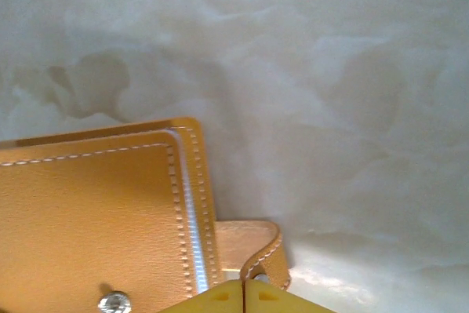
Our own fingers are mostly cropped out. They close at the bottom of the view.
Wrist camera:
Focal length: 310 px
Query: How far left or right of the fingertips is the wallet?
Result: It's 40 millimetres to the left.
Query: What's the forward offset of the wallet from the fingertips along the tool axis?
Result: 7 millimetres forward.
